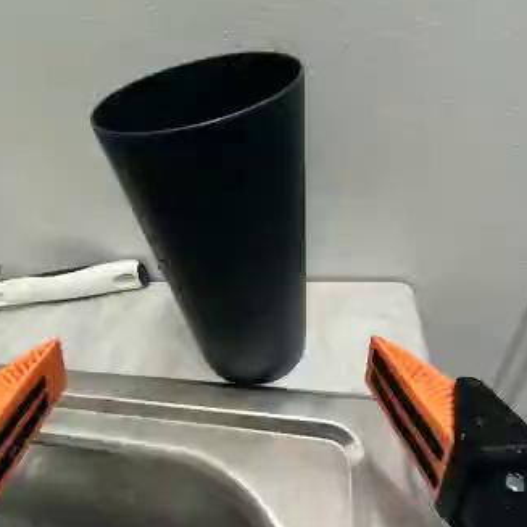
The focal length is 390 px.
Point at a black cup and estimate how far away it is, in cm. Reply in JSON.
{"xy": [202, 141], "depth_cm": 13.1}
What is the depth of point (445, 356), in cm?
31.2
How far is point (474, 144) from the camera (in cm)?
20.4
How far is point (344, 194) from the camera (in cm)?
24.0
